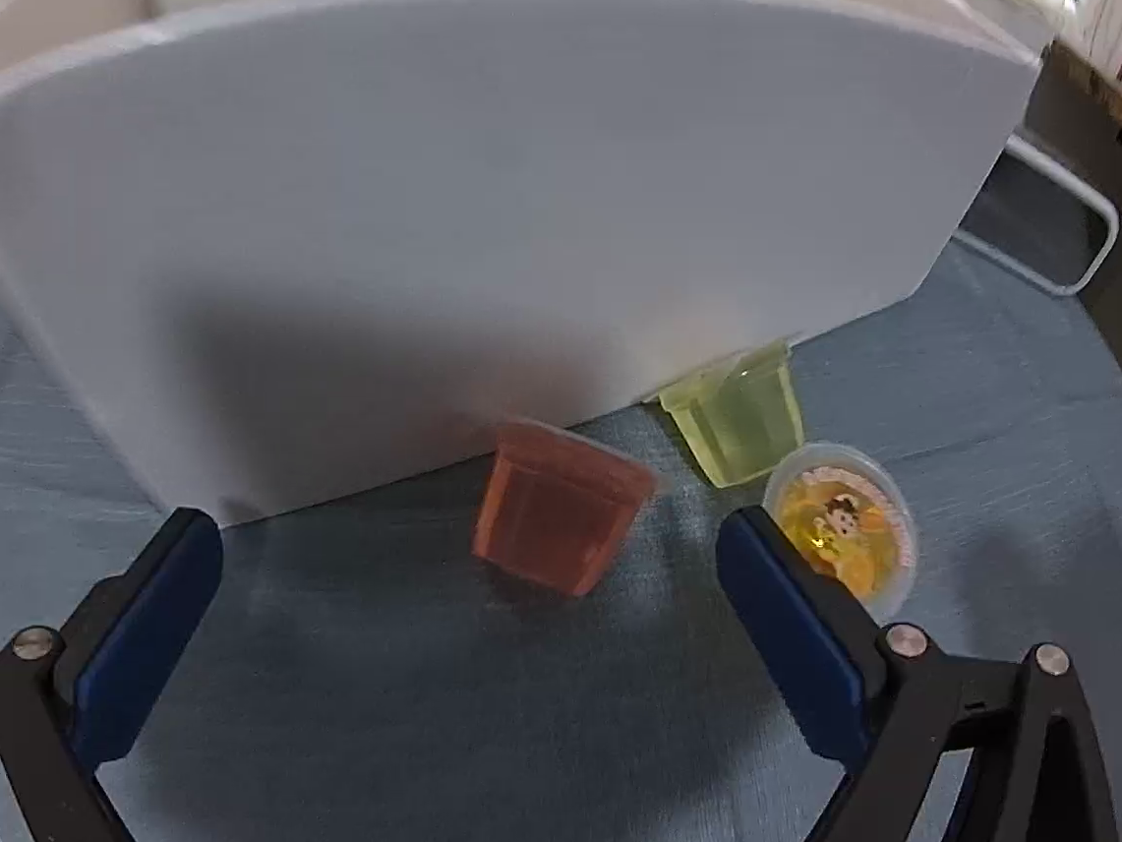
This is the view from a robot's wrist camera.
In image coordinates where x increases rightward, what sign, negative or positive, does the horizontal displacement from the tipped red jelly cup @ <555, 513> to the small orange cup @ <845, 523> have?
positive
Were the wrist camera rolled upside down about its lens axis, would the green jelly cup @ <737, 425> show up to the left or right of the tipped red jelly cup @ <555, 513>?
left
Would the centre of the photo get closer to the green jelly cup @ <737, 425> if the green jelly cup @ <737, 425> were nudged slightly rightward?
no
